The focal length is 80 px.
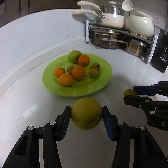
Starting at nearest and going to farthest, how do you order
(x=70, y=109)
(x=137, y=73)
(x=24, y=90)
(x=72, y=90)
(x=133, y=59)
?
(x=70, y=109) → (x=72, y=90) → (x=24, y=90) → (x=137, y=73) → (x=133, y=59)

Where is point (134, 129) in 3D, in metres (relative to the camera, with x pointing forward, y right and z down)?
(0.062, 0.053, 0.048)

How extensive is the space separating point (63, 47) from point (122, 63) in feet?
1.00

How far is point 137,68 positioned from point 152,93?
21.1 cm

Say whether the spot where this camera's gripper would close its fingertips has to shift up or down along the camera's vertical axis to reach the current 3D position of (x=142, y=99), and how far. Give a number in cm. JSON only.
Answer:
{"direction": "up", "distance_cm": 1.8}

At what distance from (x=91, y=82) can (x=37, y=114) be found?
16.3 cm

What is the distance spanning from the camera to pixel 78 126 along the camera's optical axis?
0.10 metres

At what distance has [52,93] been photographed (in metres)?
0.20

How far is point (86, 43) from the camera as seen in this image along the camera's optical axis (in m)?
0.49

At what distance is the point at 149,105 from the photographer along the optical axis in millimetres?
73

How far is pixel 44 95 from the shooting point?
0.657 feet

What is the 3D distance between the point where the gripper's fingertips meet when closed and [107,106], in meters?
0.07

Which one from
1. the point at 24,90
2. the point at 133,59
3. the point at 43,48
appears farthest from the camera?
the point at 133,59

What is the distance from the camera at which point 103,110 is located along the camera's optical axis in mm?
106

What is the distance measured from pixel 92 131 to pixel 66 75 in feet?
0.48

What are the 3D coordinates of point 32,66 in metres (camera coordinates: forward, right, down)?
(0.297, -0.228, -0.080)

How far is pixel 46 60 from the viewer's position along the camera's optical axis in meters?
0.34

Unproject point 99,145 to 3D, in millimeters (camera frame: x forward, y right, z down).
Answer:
(111, 27, 112)

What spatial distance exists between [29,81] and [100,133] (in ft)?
0.93

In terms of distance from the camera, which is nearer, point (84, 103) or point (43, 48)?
point (84, 103)

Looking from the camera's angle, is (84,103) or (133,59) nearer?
(84,103)

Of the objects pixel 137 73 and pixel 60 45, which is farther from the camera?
pixel 60 45

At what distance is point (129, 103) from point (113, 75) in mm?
145

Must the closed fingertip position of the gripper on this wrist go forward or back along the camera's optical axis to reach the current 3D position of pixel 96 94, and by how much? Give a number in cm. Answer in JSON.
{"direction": "forward", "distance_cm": 6.7}

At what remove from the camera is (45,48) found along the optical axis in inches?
12.54

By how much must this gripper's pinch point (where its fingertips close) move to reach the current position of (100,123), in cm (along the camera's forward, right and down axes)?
(1.5, 3.0, 3.9)

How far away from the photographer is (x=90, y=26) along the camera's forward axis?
1.252ft
